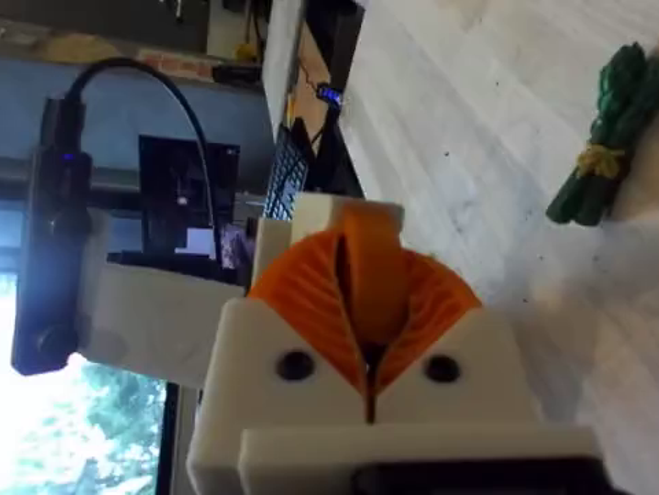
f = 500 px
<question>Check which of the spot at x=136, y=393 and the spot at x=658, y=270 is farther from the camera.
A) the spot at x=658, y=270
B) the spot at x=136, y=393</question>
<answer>B) the spot at x=136, y=393</answer>
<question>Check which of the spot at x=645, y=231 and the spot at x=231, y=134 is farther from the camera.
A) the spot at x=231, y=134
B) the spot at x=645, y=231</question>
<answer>A) the spot at x=231, y=134</answer>
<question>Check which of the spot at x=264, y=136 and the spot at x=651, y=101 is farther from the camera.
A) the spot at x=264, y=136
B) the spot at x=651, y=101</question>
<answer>A) the spot at x=264, y=136</answer>
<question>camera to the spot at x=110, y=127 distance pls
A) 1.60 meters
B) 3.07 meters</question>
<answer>B) 3.07 meters</answer>
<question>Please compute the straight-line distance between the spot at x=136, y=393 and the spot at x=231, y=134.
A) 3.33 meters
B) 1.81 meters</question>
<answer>B) 1.81 meters</answer>
